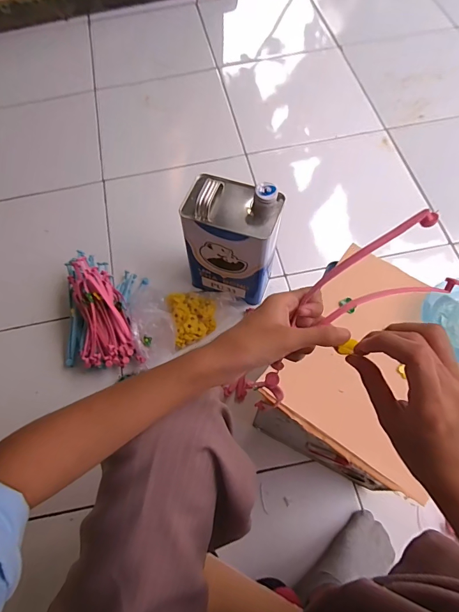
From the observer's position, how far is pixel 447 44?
46.70 inches

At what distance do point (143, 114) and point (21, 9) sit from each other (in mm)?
617

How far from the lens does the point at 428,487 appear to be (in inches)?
10.09

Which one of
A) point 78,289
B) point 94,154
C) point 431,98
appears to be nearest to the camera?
point 78,289

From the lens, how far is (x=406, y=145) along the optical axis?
1.297 meters

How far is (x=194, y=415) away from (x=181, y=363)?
57 mm

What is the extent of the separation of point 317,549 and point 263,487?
0.125m

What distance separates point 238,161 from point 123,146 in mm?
325

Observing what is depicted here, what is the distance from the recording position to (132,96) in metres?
1.114

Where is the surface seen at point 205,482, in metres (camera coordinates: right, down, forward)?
(-0.023, 0.159, 0.313)

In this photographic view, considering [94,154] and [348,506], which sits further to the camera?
[94,154]

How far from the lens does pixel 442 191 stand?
1.277 m

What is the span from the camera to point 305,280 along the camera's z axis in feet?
2.694

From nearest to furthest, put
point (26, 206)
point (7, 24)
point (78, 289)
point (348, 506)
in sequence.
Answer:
point (348, 506), point (78, 289), point (26, 206), point (7, 24)

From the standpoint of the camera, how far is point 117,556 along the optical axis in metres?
0.296

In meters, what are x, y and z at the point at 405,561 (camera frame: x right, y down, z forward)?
(0.227, 0.334, 0.469)

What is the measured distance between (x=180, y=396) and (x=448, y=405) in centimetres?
18.3

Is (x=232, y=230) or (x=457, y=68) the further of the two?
(x=457, y=68)

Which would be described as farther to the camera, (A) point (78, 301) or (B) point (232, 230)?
(A) point (78, 301)

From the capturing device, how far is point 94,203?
91.7 centimetres

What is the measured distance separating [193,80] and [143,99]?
0.165 metres

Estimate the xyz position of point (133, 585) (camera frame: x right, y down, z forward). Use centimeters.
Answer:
(-8.4, 24.2, 29.4)

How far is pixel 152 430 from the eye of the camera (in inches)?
11.73
